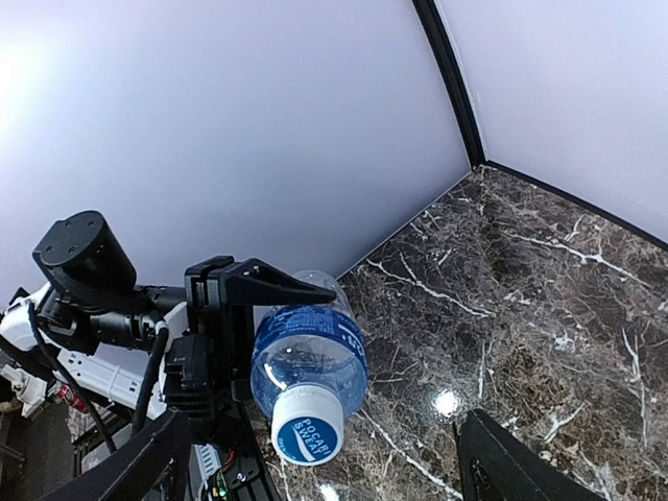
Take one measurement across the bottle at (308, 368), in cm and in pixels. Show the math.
Actual size ≈ 6.0 cm
Endpoints: (253, 368), (366, 368)
Apparent size = 366 - 253 = 113 px
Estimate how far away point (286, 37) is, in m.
0.51
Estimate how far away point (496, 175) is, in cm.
69.3
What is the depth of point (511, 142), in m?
0.65
